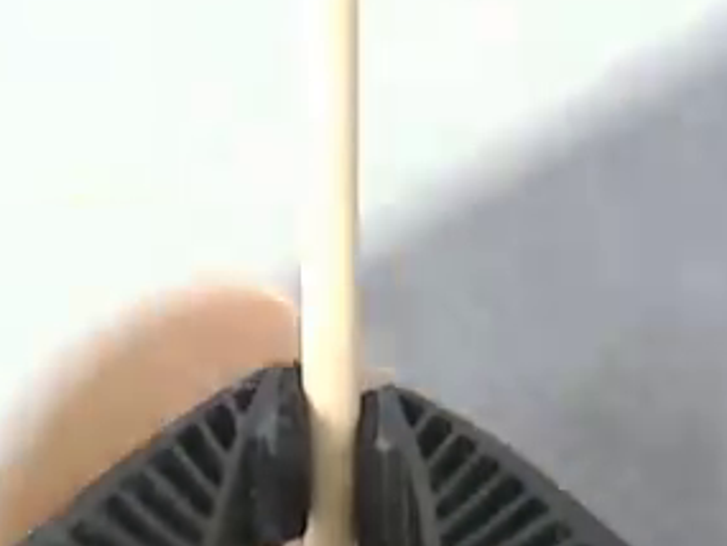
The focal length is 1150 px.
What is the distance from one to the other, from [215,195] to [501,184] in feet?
0.402

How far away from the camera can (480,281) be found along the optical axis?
457 millimetres

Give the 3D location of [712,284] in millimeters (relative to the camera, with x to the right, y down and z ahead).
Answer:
(124, 4, 404)

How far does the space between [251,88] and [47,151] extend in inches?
3.32

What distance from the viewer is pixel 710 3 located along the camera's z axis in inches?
20.09

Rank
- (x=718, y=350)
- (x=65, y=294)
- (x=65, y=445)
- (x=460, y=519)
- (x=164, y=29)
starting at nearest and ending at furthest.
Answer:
(x=460, y=519)
(x=65, y=445)
(x=718, y=350)
(x=164, y=29)
(x=65, y=294)

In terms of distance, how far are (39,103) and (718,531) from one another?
29.2cm

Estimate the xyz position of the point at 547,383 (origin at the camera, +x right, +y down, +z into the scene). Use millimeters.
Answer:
(65, 39, 407)

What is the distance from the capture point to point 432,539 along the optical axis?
0.103 metres

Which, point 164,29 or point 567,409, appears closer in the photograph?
point 567,409

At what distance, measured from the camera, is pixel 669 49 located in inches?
19.77

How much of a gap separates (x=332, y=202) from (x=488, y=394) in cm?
30.2

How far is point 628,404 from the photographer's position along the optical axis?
15.19 inches

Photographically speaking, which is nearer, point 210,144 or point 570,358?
point 570,358

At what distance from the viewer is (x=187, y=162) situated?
1.578 ft

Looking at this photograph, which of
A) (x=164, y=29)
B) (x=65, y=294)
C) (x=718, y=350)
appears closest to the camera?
(x=718, y=350)

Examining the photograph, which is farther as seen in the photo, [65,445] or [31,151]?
[31,151]

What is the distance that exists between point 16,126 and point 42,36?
1.50 inches

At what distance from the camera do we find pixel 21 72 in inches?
17.38

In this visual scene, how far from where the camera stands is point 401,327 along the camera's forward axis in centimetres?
45.9

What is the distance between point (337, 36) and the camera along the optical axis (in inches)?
4.75

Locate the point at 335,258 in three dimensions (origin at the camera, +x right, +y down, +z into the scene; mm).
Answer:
(-3, -2, 124)

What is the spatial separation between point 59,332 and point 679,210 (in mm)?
267
